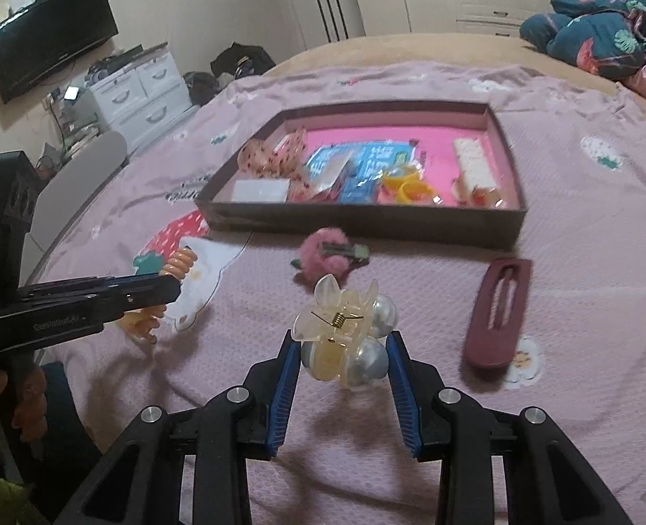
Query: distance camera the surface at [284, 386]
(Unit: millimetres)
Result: 85 mm
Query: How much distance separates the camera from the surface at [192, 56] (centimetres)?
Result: 162.2 cm
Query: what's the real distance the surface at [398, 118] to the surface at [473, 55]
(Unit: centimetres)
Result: 66.1 cm
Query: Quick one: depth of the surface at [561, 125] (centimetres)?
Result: 27.3 cm
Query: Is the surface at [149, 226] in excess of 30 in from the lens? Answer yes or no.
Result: No
